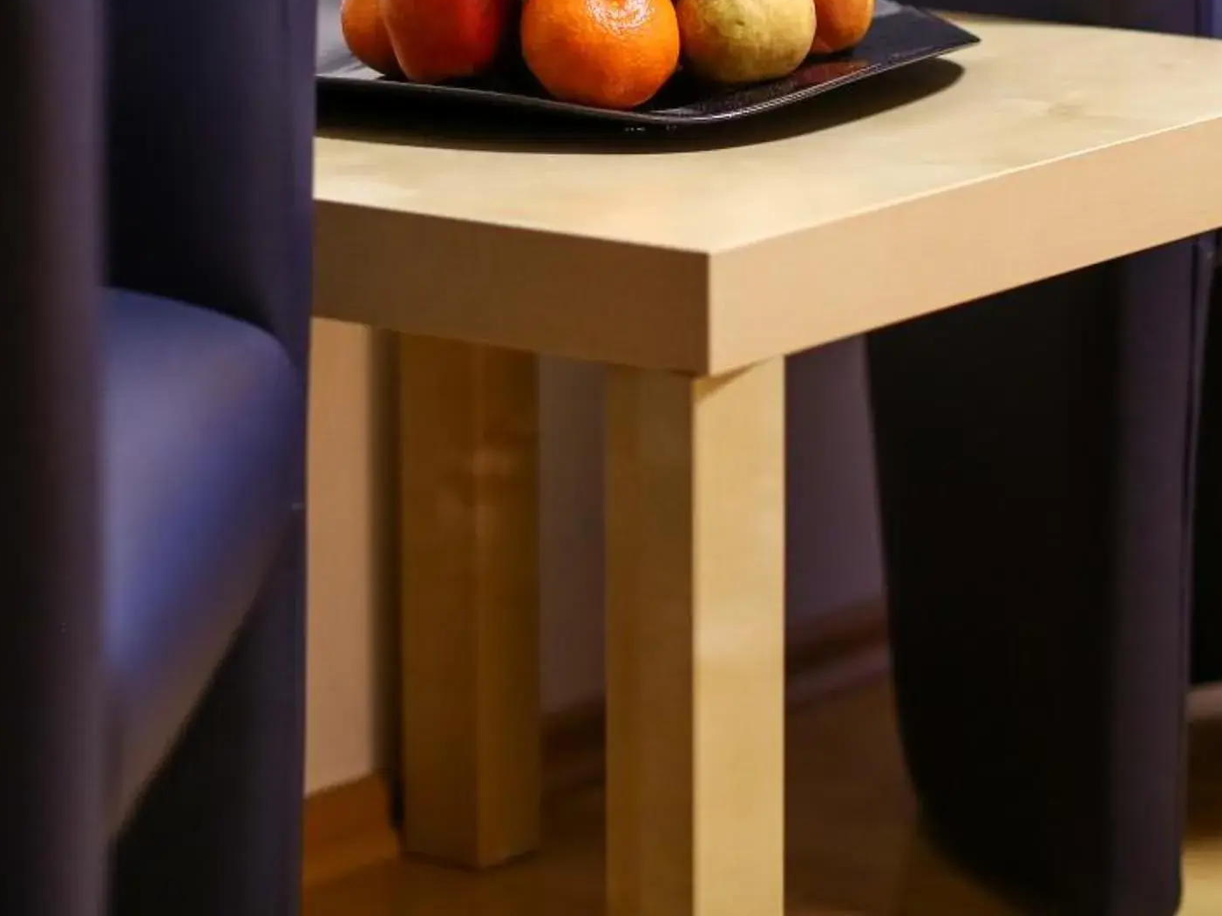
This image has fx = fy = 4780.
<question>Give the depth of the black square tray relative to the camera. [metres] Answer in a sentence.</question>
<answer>The depth is 1.91 m.</answer>
